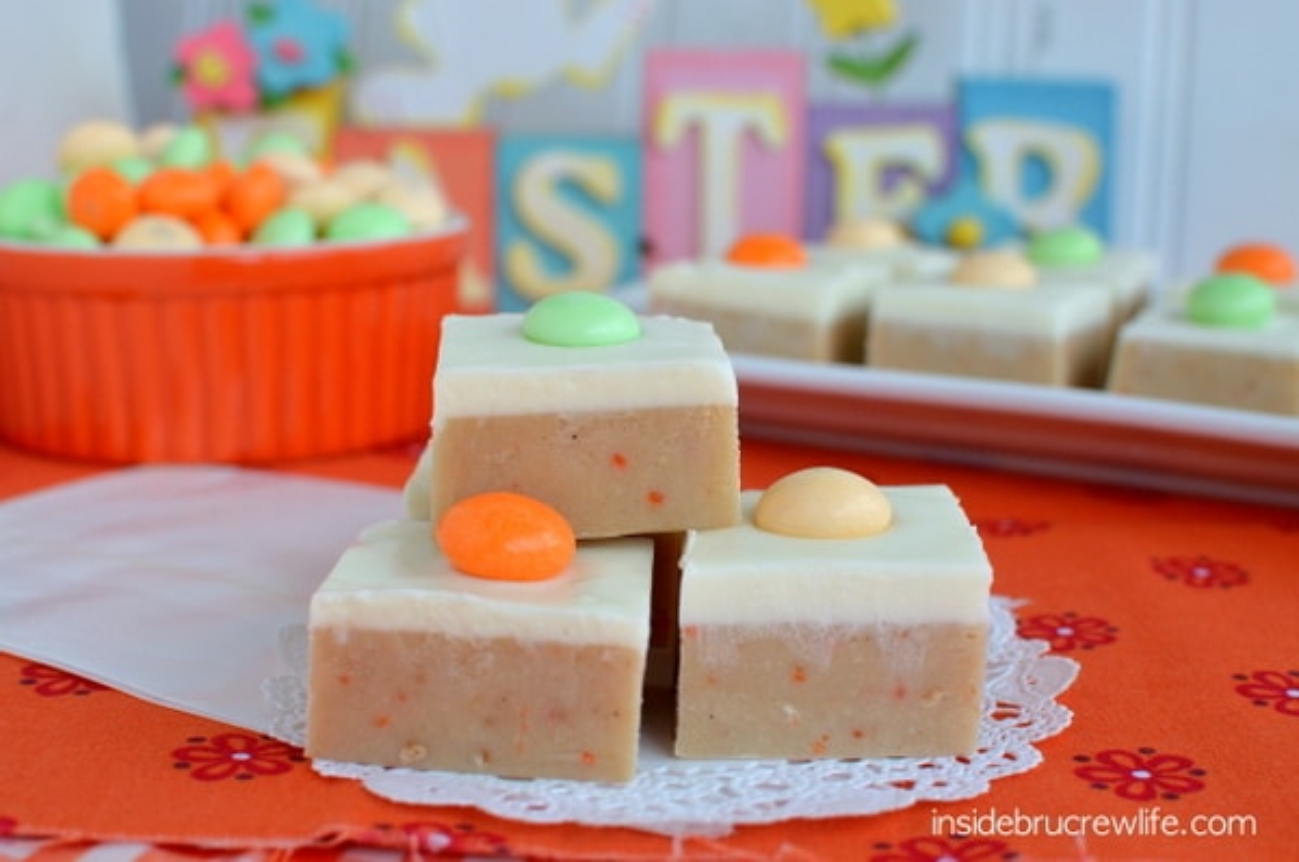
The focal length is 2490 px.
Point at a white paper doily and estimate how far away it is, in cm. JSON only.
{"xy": [739, 778], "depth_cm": 31.3}
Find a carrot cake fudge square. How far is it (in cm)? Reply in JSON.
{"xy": [477, 659], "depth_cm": 31.4}
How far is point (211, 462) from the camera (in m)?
0.466
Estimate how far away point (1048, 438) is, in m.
0.446
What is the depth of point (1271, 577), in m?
0.396
